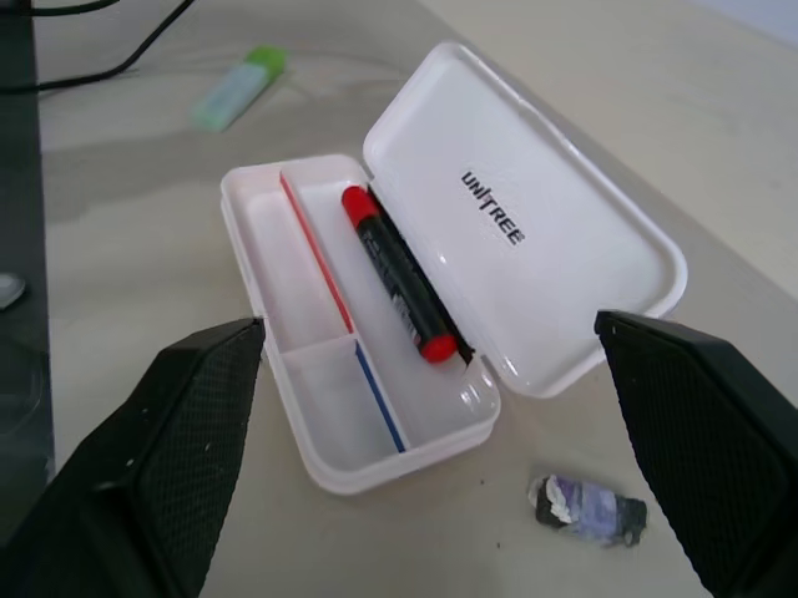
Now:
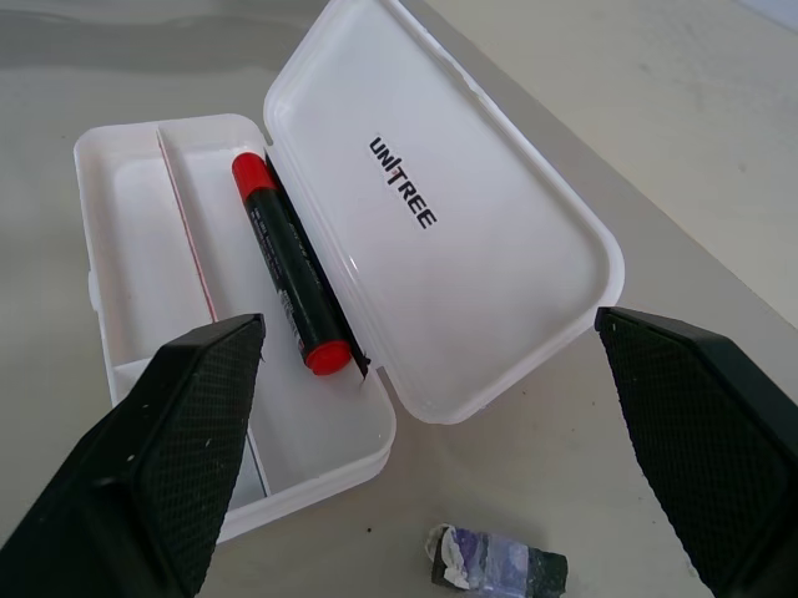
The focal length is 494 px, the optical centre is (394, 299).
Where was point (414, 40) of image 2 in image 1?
[497, 92]
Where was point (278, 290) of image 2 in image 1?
[393, 297]
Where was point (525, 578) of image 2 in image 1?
[615, 516]
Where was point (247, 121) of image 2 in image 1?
[350, 160]
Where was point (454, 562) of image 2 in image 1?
[558, 501]
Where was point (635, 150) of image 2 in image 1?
[684, 164]
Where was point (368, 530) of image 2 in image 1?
[481, 482]
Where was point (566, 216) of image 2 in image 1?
[635, 231]
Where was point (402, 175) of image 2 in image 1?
[492, 201]
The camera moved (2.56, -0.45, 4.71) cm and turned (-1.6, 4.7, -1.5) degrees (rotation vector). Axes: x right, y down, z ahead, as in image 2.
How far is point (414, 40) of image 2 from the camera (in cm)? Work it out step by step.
Match in image 1: (497, 92)
Lens distortion: small
With the camera's turn undone = (497, 92) rotated by (1.6, -4.7, 1.5) degrees = (462, 81)
Parallax in x = 462 - 414 = 48 px
Pixels from centre = 462 - 394 = 68 px
Depth = (focal length * move right - pixels from centre * move ahead) / parallax = (494 * 2.56 - 68 * 4.71) / 48 = (1264.64 - 320.28) / 48 = 944.36 / 48 = 19.7 cm
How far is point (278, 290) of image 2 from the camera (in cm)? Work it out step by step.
Match in image 1: (393, 297)
Lens distortion: small
With the camera's turn undone = (393, 297) rotated by (1.6, -4.7, 1.5) degrees = (353, 283)
Parallax in x = 353 - 278 = 75 px
Pixels from centre = 353 - 394 = -41 px
Depth = (focal length * move right - pixels from centre * move ahead) / parallax = (494 * 2.56 - (-41) * 4.71) / 75 = (1264.64 - (-193.11)) / 75 = 1457.75 / 75 = 19.4 cm
